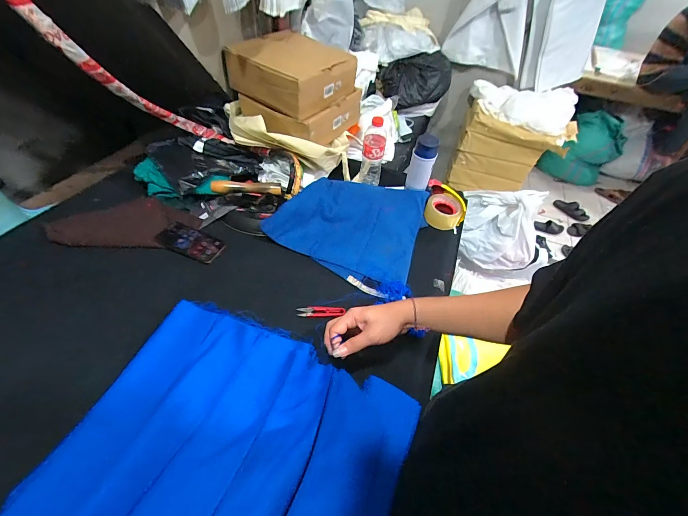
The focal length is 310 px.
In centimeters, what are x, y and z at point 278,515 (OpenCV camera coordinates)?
(-9.4, 37.0, 45.3)

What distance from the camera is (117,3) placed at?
0.636m

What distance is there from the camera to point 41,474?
0.442m

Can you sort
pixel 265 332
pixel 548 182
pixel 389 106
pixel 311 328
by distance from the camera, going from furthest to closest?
1. pixel 548 182
2. pixel 389 106
3. pixel 311 328
4. pixel 265 332

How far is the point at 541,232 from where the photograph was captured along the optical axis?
222.6 cm

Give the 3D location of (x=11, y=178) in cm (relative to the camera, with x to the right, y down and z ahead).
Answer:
(-121.3, -28.8, 114.6)

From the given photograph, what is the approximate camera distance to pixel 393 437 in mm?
522

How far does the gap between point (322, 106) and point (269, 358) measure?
689 mm

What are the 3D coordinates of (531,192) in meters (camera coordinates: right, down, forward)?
(0.765, -0.265, 1.281)

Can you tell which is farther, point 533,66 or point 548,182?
point 548,182

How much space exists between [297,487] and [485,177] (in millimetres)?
1404

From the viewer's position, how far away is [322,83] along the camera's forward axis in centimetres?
80.5

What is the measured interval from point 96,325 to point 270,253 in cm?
43.0

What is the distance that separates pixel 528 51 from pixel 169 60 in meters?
1.254

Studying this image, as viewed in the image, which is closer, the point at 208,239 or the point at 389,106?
the point at 208,239

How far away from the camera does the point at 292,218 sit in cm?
79.2

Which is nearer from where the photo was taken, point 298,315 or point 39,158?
point 298,315

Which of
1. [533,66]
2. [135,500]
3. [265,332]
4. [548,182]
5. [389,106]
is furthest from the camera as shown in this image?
[548,182]

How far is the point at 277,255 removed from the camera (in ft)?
2.545

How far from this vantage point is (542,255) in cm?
151.0

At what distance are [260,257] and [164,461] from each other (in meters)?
0.436

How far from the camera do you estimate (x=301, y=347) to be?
572 millimetres

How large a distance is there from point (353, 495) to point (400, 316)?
281 mm
